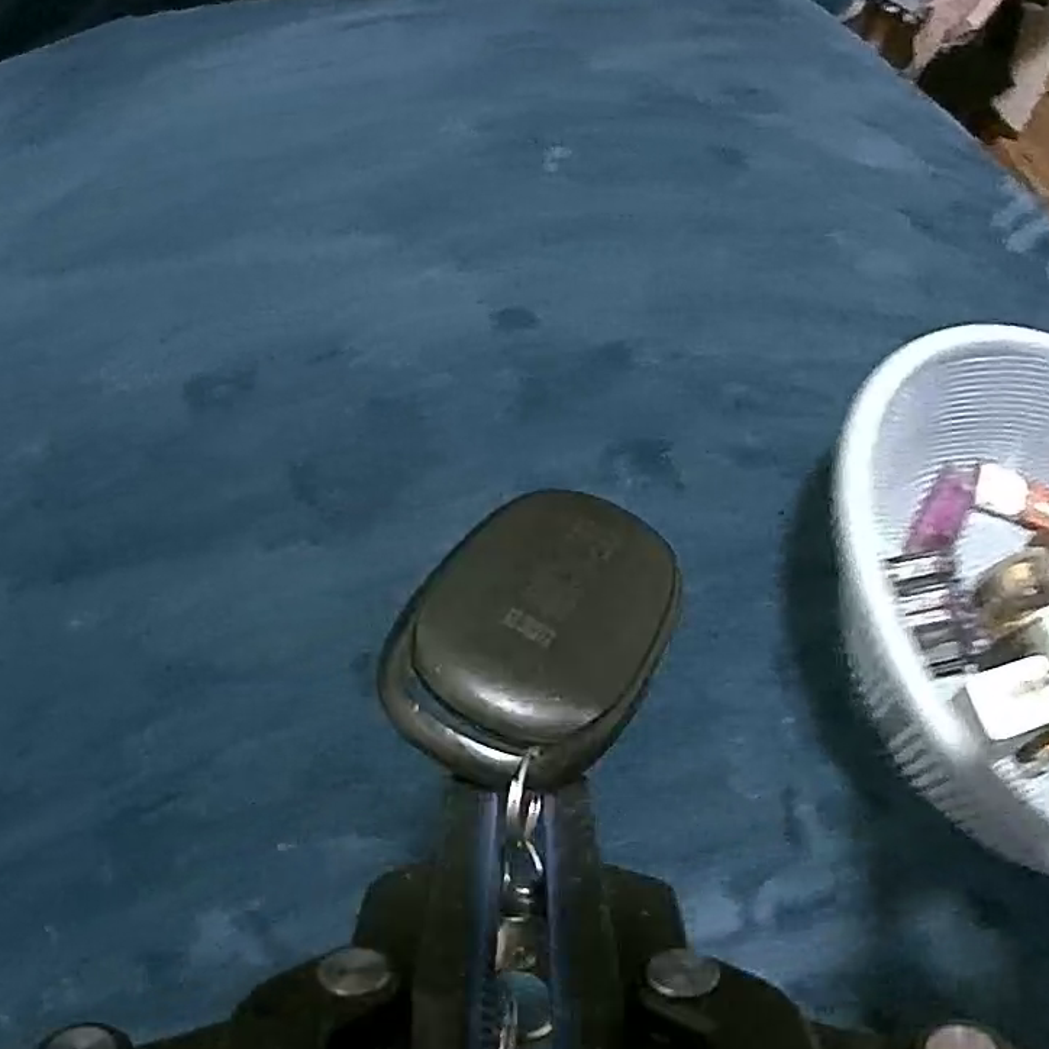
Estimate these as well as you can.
[request] In this image, is the black key fob narrower than 7 centimeters? Answer yes or no.
[reply] yes
[request] Please tell me the depth of the black key fob as seen from the camera.
[reply] 11.6 centimeters
